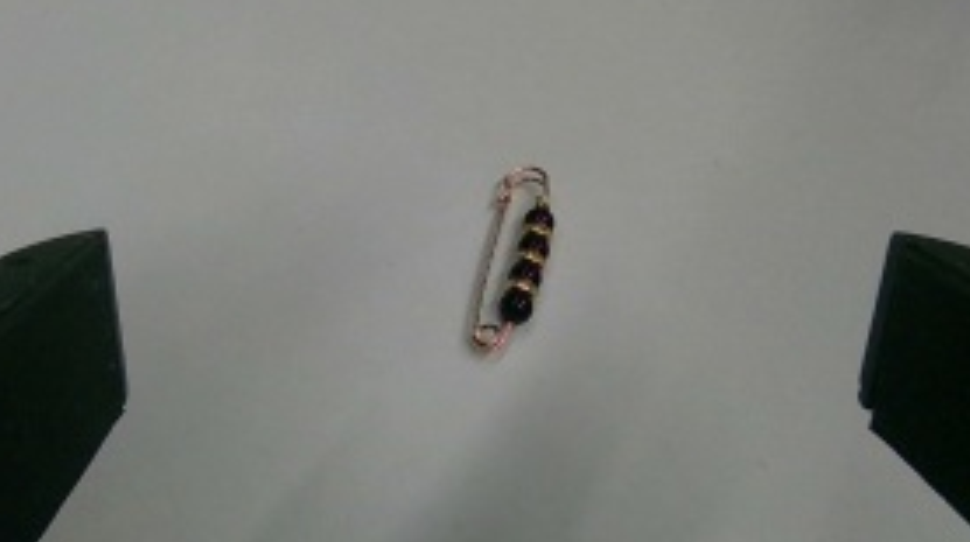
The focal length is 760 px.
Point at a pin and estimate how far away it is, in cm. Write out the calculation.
Position in the image: (534, 246)
Opposite edges: (483, 255), (544, 268)
Span in pixels = sqrt((544 - 483)**2 + (268 - 255)**2) = 62 px
True span ~ 1.5 cm
Distance = focal length * true span / span in pixels = 760 * 1.5 / 62 = 18.4 cm
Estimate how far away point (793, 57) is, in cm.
26.4
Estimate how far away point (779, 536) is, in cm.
15.1
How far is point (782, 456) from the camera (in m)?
0.163
